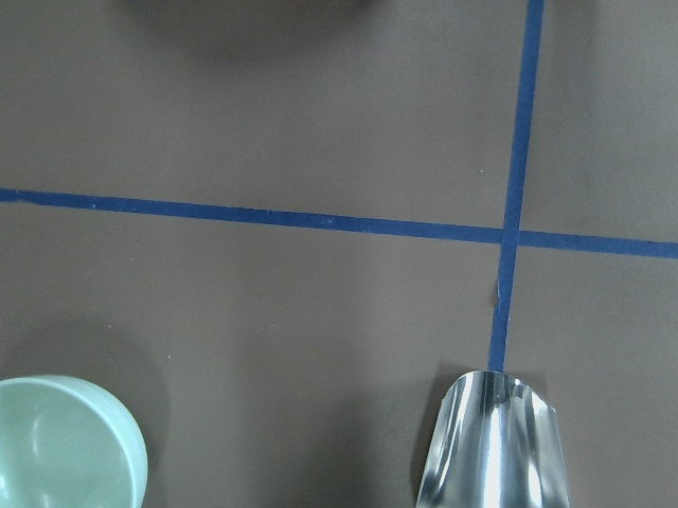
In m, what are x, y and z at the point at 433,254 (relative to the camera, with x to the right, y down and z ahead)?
(0.062, 0.001, 0.325)

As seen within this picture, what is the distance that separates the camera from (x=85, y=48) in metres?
0.343

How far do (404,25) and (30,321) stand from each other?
1.106 ft

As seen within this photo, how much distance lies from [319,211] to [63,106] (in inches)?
7.82

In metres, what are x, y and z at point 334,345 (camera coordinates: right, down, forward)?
(-0.004, 0.064, 0.336)

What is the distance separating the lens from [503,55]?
313 mm

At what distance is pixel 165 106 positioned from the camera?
0.339m

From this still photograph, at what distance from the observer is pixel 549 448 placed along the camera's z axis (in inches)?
12.31

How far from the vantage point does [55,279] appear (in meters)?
0.355

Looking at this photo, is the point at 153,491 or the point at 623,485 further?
the point at 153,491

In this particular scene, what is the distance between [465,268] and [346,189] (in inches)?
3.71

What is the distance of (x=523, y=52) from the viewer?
0.312 m

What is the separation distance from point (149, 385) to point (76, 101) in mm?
209

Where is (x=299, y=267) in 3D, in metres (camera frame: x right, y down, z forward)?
(-0.028, 0.010, 0.335)

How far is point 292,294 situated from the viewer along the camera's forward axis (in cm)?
33.7

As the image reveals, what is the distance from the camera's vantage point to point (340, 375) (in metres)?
0.336

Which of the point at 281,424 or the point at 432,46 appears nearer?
the point at 432,46

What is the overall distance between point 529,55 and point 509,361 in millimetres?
198

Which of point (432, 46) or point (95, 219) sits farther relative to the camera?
point (95, 219)

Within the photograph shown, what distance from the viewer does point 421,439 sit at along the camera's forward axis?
1.089ft

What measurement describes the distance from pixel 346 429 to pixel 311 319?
0.080 metres
